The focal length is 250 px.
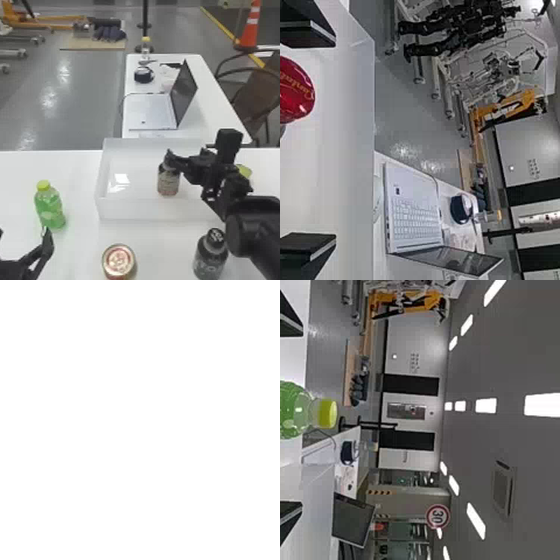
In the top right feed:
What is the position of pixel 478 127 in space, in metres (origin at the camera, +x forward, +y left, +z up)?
(6.250, -1.493, 0.310)

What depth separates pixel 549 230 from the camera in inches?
301.48

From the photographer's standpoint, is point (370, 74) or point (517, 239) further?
point (517, 239)

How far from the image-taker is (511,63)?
346.7 cm

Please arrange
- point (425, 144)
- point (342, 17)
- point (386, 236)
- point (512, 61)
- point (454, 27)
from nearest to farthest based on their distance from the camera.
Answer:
1. point (342, 17)
2. point (386, 236)
3. point (454, 27)
4. point (425, 144)
5. point (512, 61)

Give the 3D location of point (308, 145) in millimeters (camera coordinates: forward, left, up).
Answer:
(355, 143, -7)

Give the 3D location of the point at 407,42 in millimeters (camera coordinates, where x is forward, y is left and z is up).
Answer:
(3163, 139, 1201)

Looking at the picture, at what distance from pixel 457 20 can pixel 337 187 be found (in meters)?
2.679

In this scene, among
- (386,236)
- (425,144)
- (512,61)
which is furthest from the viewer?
(512,61)

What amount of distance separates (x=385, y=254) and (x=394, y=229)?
6.6 centimetres

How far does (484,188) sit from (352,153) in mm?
4827

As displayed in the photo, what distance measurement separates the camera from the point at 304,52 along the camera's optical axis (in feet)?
1.228

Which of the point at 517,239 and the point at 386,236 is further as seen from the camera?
the point at 517,239

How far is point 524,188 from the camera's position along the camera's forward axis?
7.888 metres

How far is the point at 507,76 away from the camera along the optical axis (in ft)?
12.080

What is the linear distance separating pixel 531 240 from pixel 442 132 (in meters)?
6.371

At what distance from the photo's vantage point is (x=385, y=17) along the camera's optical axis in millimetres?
2780

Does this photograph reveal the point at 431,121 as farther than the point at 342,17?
Yes

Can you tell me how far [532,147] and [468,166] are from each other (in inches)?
156.43

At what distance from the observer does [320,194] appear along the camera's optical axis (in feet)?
1.111

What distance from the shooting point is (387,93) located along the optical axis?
98.37 inches

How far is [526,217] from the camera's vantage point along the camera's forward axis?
7.913 meters

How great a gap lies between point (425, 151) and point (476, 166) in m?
2.169
